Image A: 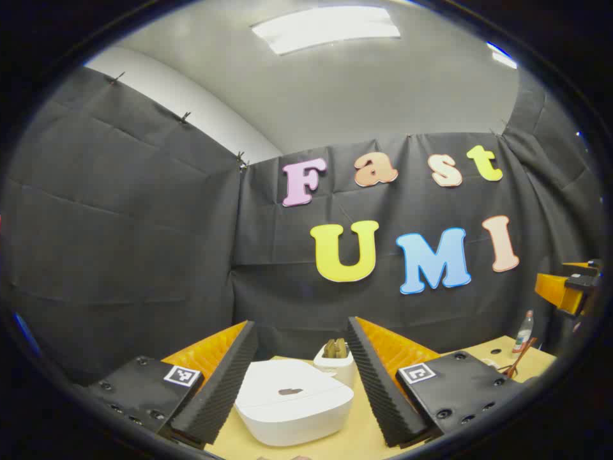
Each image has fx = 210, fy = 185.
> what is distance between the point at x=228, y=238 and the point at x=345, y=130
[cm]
I get 247.6 cm.
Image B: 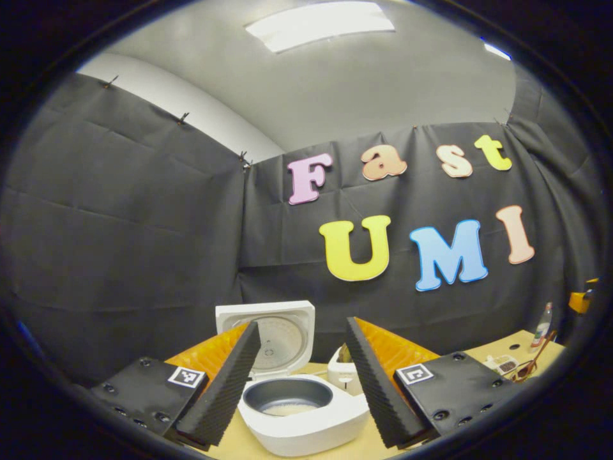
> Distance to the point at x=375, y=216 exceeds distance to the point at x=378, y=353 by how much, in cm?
That's about 88.5 cm.
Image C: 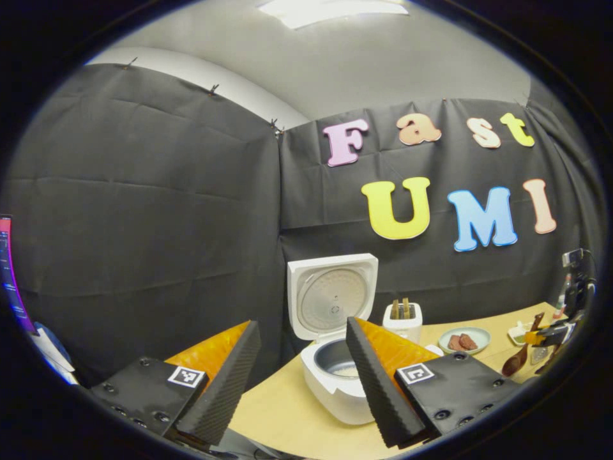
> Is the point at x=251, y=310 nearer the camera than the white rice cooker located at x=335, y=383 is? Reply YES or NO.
NO
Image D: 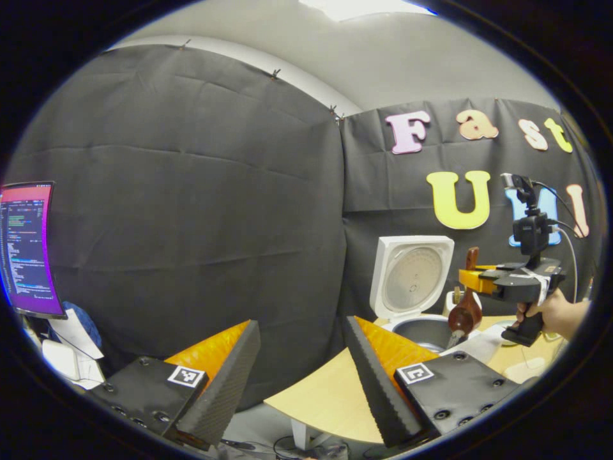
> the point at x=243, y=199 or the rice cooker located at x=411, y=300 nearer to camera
The rice cooker located at x=411, y=300, by the look of it.
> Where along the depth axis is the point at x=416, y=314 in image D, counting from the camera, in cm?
Maybe 53.7 cm.
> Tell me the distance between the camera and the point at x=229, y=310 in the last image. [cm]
I'd estimate 72.3 cm.
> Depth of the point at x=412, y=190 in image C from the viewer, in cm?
Roughly 92.2 cm.
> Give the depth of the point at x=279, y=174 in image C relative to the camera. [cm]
That's 141.1 cm.
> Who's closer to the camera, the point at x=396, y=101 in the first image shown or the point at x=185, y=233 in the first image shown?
The point at x=185, y=233 in the first image shown sits closer.
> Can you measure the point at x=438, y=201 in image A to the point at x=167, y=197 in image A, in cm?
About 143.9 cm.
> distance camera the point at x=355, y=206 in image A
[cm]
The camera is 109.9 cm from the point at x=355, y=206 in image A.
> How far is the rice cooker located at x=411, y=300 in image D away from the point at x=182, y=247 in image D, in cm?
77.6 cm or so.
